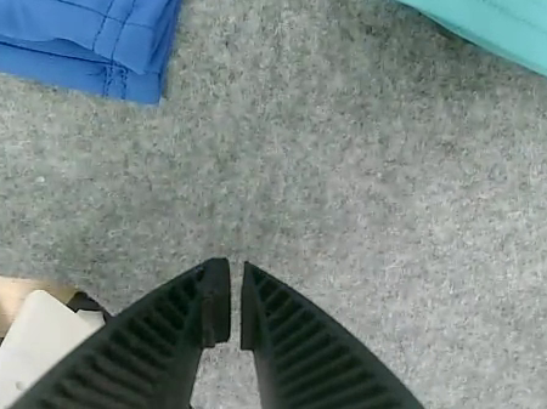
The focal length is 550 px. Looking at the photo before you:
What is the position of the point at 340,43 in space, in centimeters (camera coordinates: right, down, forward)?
(2.7, -6.4, 21.5)

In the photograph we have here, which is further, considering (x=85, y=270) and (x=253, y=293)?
(x=85, y=270)

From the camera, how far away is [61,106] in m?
0.20

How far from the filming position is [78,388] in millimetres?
87

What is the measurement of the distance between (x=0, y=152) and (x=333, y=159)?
0.13m

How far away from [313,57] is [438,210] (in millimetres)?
89

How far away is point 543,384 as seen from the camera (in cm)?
28.3

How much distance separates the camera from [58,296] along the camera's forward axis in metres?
0.23

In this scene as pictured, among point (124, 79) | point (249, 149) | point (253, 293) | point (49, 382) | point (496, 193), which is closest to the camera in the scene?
point (49, 382)

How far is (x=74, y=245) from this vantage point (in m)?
0.22

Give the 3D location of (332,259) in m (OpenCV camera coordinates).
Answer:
(0.026, 0.024, 0.242)

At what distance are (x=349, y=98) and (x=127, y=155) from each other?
3.60 inches

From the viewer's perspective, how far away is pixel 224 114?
0.21m

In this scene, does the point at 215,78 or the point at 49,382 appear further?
the point at 215,78

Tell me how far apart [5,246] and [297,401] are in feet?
0.55

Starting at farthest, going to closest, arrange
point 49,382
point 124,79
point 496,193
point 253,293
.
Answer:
point 496,193 → point 124,79 → point 253,293 → point 49,382

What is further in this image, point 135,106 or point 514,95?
point 514,95

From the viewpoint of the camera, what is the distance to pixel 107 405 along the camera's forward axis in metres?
0.09

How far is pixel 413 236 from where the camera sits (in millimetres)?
246

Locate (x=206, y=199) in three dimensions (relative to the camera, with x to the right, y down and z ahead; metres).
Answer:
(-0.028, -0.002, 0.224)

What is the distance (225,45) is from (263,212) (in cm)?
7.0

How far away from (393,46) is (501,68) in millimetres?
49

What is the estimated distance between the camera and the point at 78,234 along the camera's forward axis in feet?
0.71
